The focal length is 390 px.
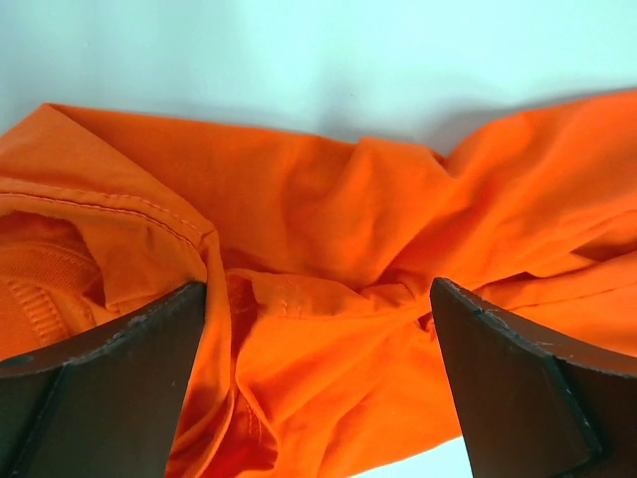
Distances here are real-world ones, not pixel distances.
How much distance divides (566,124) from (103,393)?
0.838ft

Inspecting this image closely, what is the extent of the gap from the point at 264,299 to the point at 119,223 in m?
0.062

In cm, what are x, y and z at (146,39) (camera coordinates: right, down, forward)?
(-7.4, -8.5, 16.2)

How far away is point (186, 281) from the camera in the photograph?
147 mm

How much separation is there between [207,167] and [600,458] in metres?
0.165

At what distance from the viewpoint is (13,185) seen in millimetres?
136

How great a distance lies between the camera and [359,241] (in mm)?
186

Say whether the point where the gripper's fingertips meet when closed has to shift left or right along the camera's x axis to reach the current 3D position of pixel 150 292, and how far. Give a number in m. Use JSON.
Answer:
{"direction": "left", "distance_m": 0.064}

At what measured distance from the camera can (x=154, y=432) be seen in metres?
0.104

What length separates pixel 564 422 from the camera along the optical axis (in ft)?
0.226

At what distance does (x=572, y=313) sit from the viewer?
10.32 inches

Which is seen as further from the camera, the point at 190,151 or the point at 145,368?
the point at 190,151

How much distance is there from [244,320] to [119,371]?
8.2cm

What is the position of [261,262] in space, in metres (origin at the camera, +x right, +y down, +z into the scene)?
(-0.028, 0.009, 0.179)

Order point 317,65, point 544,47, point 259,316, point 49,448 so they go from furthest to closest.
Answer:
1. point 544,47
2. point 317,65
3. point 259,316
4. point 49,448

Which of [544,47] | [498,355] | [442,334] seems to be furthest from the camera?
[544,47]

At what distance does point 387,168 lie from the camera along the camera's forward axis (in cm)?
18.2

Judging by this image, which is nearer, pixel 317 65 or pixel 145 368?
pixel 145 368

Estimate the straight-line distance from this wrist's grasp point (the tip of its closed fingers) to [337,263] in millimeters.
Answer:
39

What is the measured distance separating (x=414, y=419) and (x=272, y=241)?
16.2 centimetres

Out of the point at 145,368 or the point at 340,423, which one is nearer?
the point at 145,368

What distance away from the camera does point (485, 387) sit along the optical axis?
10.2 cm

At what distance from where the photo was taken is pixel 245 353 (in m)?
0.173

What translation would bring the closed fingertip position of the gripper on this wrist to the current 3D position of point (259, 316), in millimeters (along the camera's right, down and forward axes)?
(-24, 13, 12)

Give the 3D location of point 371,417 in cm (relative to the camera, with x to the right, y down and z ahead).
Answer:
(3.1, 10.8, 23.7)

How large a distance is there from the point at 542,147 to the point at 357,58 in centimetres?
11.6

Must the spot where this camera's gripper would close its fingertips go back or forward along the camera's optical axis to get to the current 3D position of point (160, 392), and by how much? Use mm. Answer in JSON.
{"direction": "back", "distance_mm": 42}
